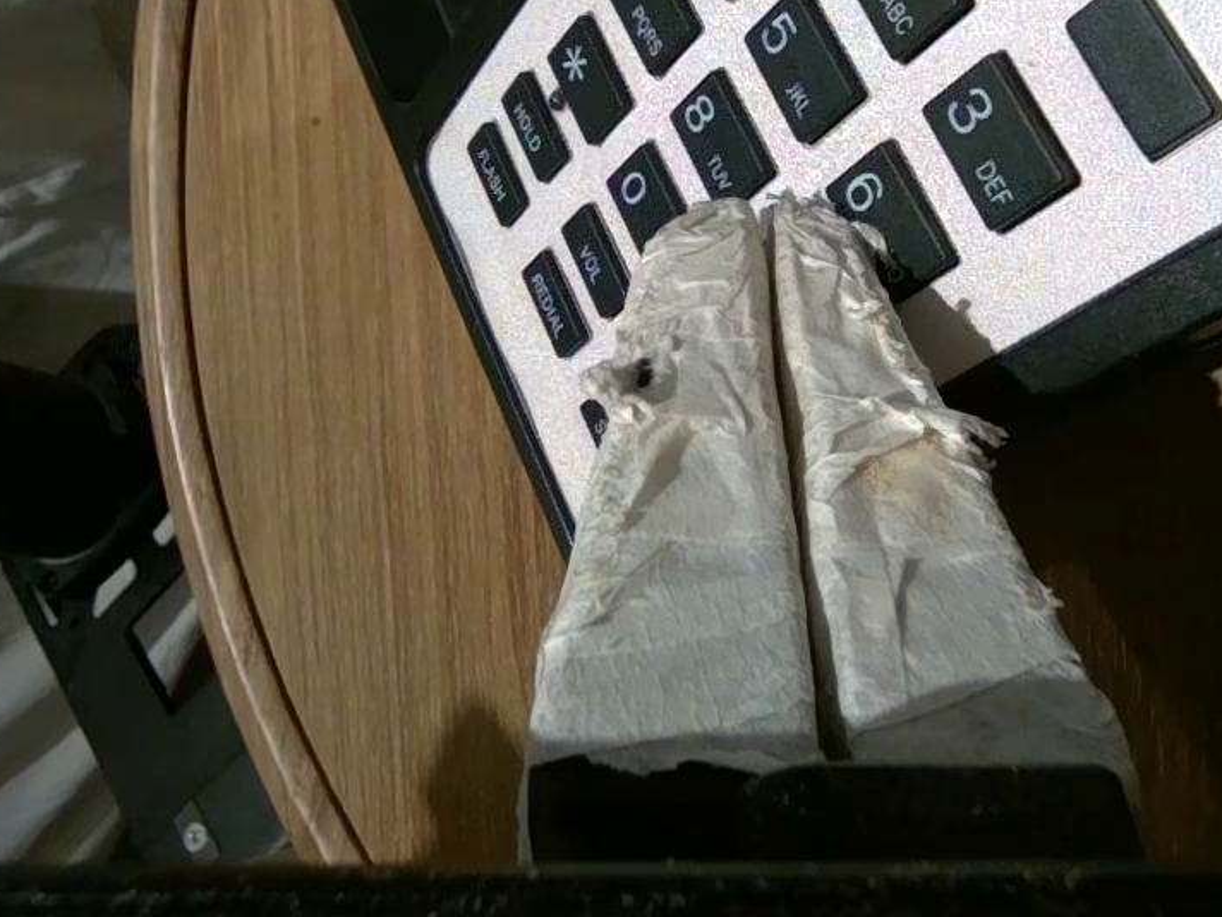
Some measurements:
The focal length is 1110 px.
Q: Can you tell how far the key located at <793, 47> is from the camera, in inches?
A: 5 in
